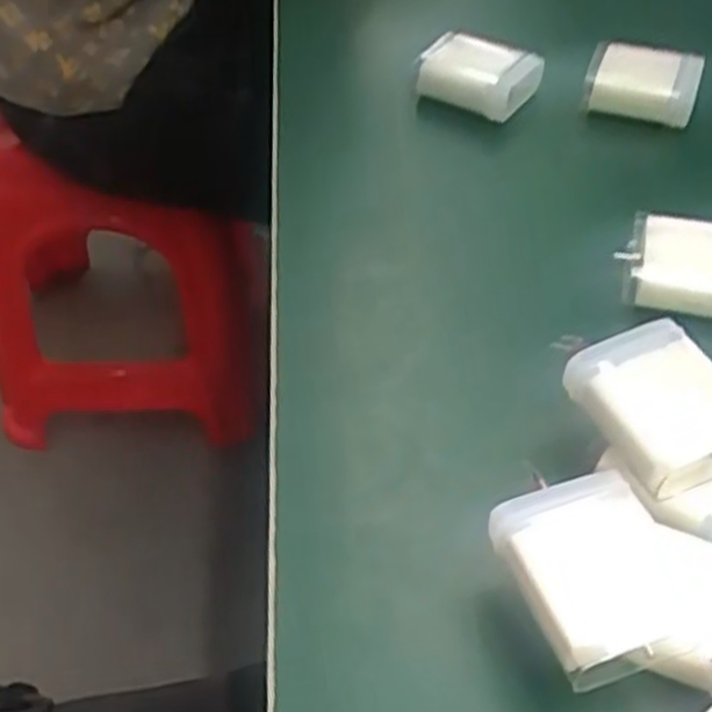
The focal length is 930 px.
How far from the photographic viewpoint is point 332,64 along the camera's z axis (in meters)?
0.500

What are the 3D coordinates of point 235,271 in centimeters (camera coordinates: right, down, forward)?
(-13.2, -9.3, 101.4)

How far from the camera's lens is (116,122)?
838 millimetres

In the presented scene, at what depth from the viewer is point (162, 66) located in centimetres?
79.7

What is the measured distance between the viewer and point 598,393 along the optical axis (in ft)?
0.968

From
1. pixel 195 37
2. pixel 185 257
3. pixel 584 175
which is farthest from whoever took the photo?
pixel 185 257

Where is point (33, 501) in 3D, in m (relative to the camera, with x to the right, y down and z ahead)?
(-0.460, 0.207, 1.304)

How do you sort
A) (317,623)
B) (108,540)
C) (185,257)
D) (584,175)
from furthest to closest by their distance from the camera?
1. (108,540)
2. (185,257)
3. (584,175)
4. (317,623)

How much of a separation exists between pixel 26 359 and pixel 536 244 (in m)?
0.814

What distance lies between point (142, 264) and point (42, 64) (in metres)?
0.639

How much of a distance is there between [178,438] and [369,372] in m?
0.921

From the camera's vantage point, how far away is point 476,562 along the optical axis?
29.2 centimetres

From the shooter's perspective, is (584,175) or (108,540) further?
(108,540)

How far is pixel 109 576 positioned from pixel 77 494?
13.6 centimetres

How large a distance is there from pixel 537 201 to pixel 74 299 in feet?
3.840

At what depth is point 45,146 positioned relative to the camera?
0.914 metres

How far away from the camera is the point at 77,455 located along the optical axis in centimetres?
126.4

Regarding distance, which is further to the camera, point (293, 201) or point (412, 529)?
point (293, 201)

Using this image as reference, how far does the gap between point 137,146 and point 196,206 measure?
88mm

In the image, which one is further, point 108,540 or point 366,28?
point 108,540

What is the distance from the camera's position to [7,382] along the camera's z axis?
1.205 meters

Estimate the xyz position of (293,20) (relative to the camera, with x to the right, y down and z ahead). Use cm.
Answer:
(-3.3, -17.4, 48.4)

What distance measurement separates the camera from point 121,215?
3.138 ft
